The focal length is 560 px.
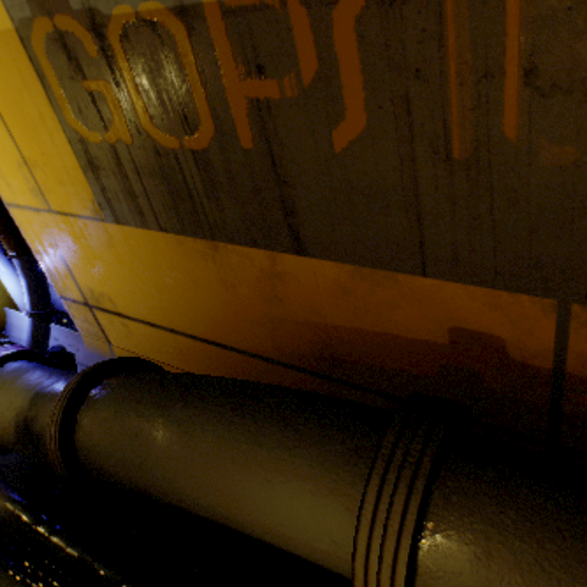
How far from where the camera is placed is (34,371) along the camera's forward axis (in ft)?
15.3

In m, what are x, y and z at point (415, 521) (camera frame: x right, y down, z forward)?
(0.44, 0.82, 2.11)

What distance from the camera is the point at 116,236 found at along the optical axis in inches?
162

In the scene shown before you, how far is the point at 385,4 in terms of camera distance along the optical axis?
2.07 m

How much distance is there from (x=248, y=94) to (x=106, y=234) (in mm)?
2009

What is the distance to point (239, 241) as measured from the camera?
11.2 ft

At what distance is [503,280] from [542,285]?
0.53 ft

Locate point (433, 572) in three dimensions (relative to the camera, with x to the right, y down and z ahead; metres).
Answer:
(0.51, 1.02, 2.16)

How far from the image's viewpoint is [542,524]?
2.07 metres

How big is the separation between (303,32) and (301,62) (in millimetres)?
130

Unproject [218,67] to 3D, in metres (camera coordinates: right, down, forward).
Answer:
(-0.37, -1.10, 2.65)

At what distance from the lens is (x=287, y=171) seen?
286cm

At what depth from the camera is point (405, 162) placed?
8.13 feet

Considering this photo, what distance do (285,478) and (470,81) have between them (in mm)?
1789

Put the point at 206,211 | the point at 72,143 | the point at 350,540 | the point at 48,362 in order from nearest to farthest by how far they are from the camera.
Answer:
the point at 350,540 → the point at 206,211 → the point at 72,143 → the point at 48,362

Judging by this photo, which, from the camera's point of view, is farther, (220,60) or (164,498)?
(164,498)

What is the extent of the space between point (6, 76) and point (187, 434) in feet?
8.63

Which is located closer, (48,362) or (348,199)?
(348,199)

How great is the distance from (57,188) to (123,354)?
188 cm

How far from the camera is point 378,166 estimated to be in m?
2.56

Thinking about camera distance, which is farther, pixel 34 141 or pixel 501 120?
pixel 34 141

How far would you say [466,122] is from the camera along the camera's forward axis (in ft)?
7.28

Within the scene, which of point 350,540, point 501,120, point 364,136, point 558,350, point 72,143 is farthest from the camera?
point 72,143
